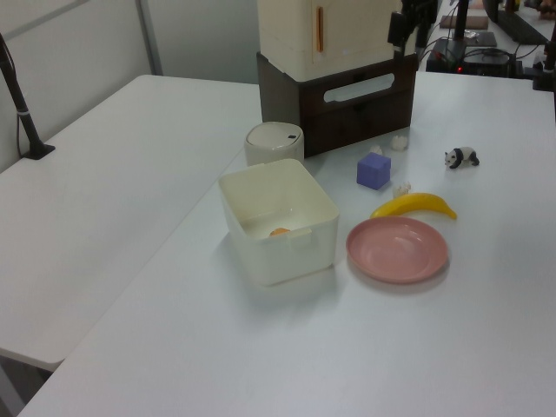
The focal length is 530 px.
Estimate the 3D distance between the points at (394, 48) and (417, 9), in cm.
8.2
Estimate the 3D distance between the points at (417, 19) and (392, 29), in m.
0.06
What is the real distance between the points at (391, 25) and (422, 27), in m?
0.12
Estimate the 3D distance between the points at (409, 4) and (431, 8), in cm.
10.1
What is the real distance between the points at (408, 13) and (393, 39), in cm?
5.4
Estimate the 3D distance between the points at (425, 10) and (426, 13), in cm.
0.9
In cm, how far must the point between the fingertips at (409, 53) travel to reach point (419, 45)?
4.3
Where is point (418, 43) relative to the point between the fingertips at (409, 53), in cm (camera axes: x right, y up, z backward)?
2.4, 2.7, -2.3
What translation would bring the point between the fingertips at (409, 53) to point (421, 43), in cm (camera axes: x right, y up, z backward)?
3.0, 2.5, -1.8
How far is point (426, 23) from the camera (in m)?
1.08
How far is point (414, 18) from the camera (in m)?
1.03
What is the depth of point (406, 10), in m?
1.02
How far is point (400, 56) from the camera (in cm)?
106.6
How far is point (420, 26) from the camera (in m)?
1.11
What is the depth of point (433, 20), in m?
1.10
